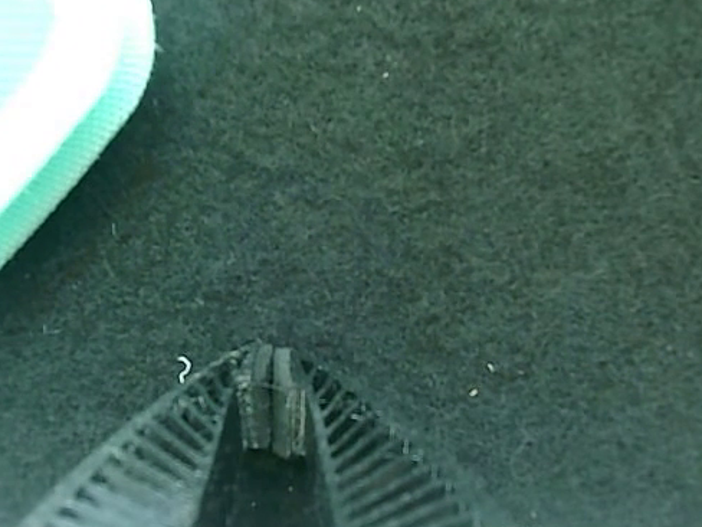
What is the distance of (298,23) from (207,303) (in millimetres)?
54

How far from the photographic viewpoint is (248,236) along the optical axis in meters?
0.121

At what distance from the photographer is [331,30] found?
0.382 feet

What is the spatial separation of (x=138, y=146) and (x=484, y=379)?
77mm

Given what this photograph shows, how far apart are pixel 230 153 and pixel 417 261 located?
0.040 m

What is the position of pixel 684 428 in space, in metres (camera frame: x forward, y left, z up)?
(0.121, -0.060, -0.030)

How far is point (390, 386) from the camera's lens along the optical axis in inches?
4.80

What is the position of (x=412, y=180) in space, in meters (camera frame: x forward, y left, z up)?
(0.118, -0.011, 0.015)

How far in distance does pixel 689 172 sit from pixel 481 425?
0.059m

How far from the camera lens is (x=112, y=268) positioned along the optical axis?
0.122 m

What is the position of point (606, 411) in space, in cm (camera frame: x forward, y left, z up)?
(12.1, -4.7, -2.7)

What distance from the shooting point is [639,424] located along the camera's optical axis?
4.76 inches

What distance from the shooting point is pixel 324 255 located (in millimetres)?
120

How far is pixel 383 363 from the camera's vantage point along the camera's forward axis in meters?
0.122

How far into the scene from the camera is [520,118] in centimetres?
11.7

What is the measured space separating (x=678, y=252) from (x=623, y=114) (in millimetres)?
27

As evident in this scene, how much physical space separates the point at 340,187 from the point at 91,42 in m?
0.048

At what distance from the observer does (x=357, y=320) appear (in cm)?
12.1
